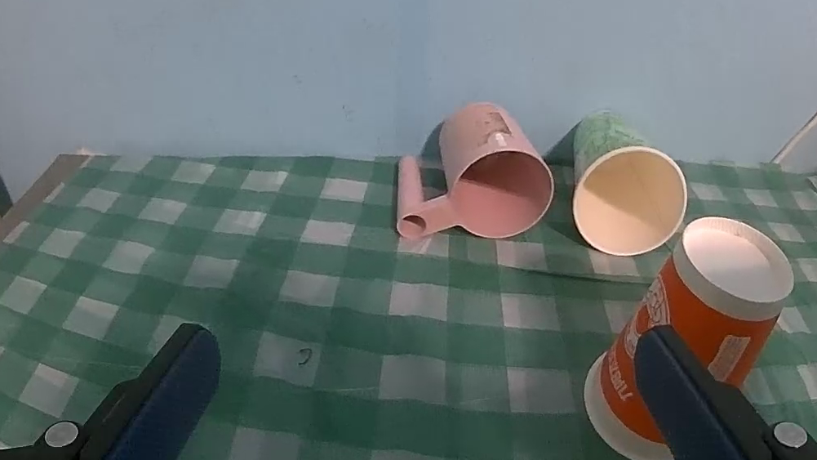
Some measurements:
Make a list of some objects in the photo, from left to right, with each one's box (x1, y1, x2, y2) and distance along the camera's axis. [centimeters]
pink mug: [397, 103, 554, 239], 38.8 cm
green cup: [573, 111, 687, 257], 38.6 cm

